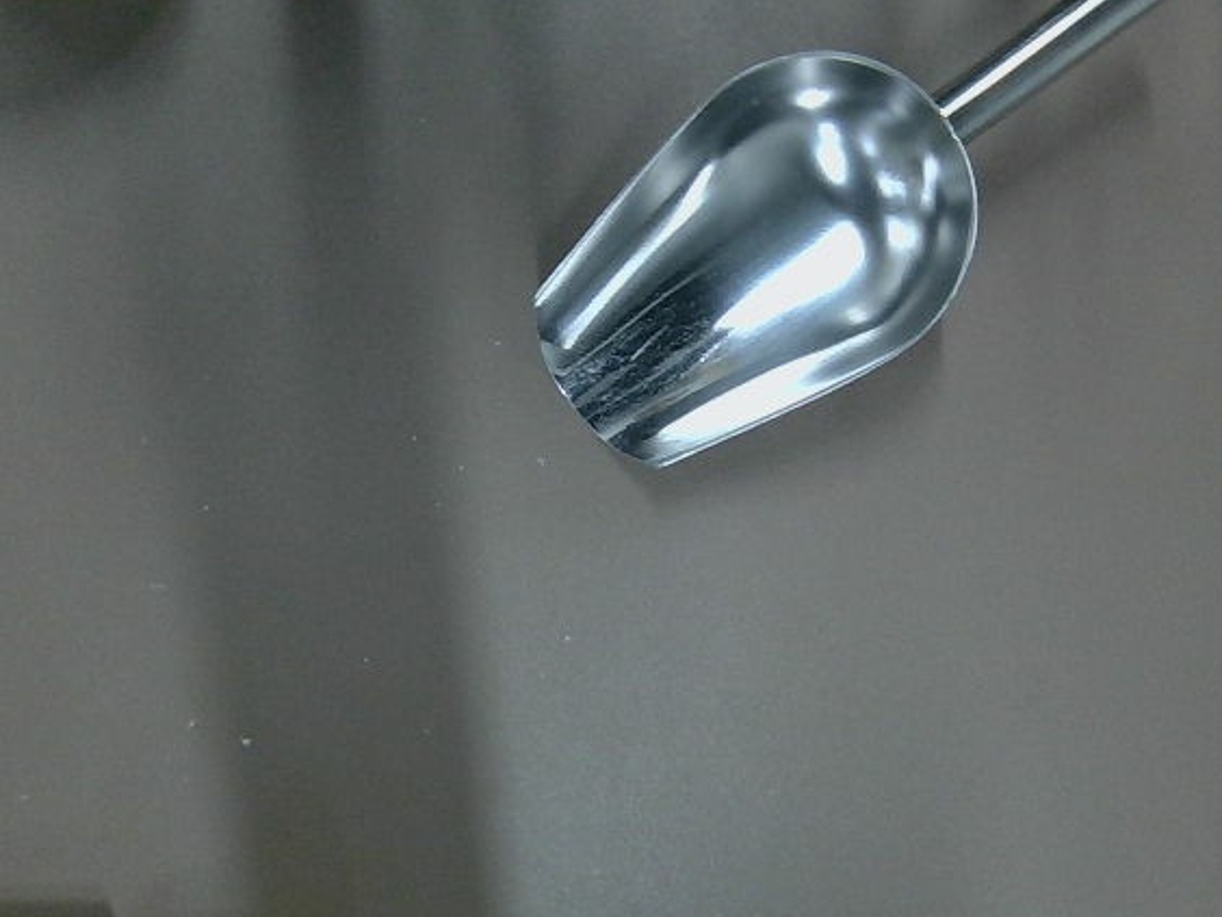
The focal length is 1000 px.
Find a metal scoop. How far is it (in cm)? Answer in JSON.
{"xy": [787, 246], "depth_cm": 32.1}
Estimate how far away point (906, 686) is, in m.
0.364
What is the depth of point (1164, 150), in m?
0.350
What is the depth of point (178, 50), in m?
0.328
